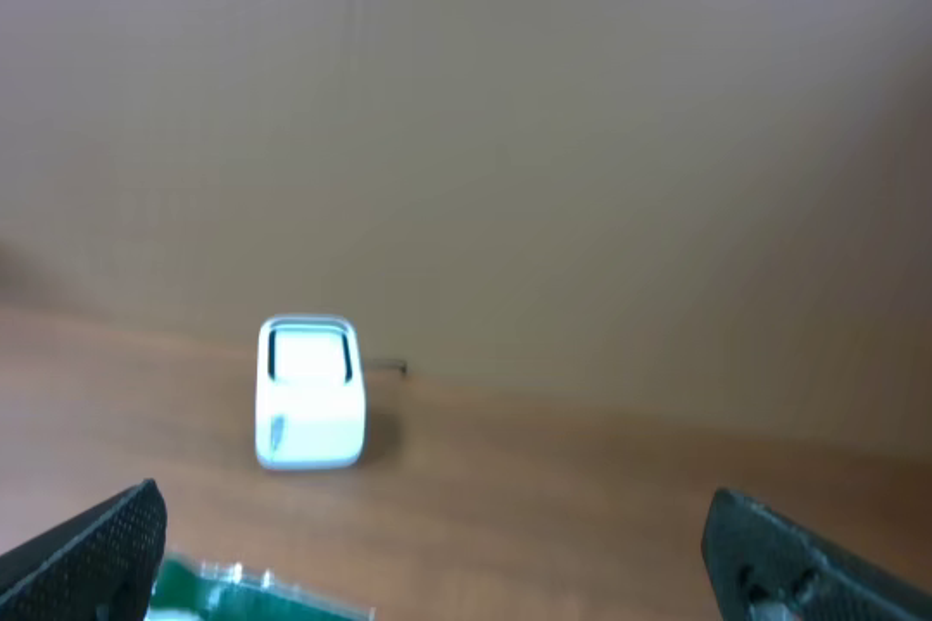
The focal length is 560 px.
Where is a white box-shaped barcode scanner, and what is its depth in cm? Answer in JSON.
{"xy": [311, 395], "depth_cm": 45.7}
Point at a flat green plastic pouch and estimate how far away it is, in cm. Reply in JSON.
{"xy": [261, 594], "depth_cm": 33.5}
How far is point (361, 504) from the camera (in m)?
0.427
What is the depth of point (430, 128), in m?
0.566
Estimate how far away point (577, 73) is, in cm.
53.0
